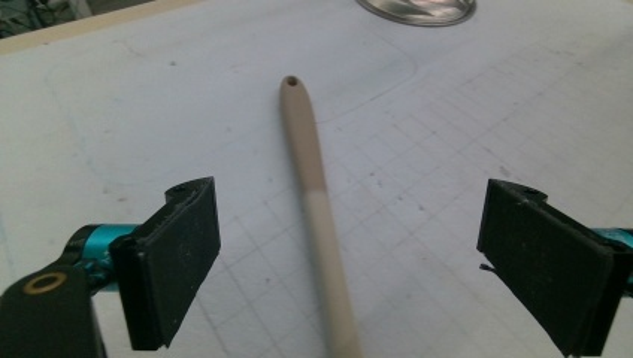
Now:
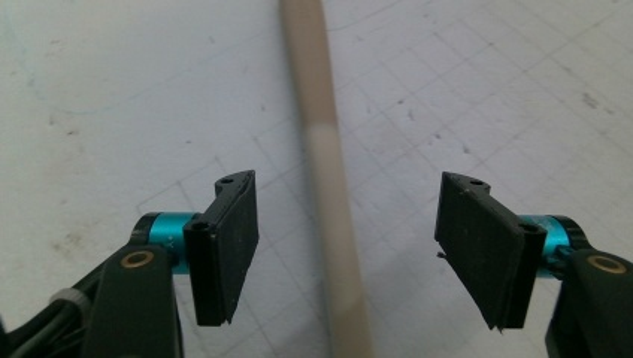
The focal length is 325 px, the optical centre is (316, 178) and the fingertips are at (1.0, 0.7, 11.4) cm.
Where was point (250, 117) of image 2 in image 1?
[260, 186]
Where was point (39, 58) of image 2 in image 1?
[95, 144]
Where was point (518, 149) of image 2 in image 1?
[458, 207]
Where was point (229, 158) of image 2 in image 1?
[245, 217]
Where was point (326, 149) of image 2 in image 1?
[318, 208]
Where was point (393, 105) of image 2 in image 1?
[366, 176]
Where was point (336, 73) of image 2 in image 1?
[324, 153]
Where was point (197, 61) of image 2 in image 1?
[219, 145]
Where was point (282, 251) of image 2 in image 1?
[290, 285]
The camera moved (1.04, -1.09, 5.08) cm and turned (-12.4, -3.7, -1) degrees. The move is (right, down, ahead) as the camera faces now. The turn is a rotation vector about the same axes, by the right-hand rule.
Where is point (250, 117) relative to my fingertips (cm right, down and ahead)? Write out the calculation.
In image 1: (260, 186)
Lens distortion: small
With the camera's turn undone = (260, 186) rotated by (12.4, 3.7, 1) degrees = (281, 114)
Shift in x = 281 - 250 = 31 px
Pixels from centre = 281 - 316 = -35 px
Depth = (focal length · move right - pixels from centre · move ahead) / shift = (325 · 1.04 - (-35) · 5.08) / 31 = (338 - (-177.8)) / 31 = 515.8 / 31 = 16.6 cm
Right of the camera = (x - centre x) · depth / focal length = (250 - 316) · 16.6 / 325 = -3.4 cm
Down from the camera = (y - centre y) · depth / focal length = (117 - 178) · 16.6 / 325 = -3.1 cm
Offset = (right, down, depth) - fingertips = (-3.4, -3.1, 16.6) - (1.0, 0.7, 11.4) = (-4.4, -3.8, 5.2) cm
Is that point where the fingertips would close? no
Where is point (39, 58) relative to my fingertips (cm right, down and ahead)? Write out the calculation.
In image 1: (95, 144)
Lens distortion: small
With the camera's turn undone = (95, 144) rotated by (12.4, 3.7, 1) degrees = (116, 69)
Shift in x = 116 - 39 = 77 px
Pixels from centre = 116 - 316 = -200 px
Depth = (focal length · move right - pixels from centre · move ahead) / shift = (325 · 1.04 - (-200) · 5.08) / 77 = (338 - (-1016)) / 77 = 1354 / 77 = 17.6 cm
Right of the camera ≈ -15.2 cm
Down from the camera ≈ -6.6 cm
Offset = (right, down, depth) - fingertips = (-15.2, -6.6, 17.6) - (1.0, 0.7, 11.4) = (-16.2, -7.3, 6.2) cm
Is that point where the fingertips would close? no
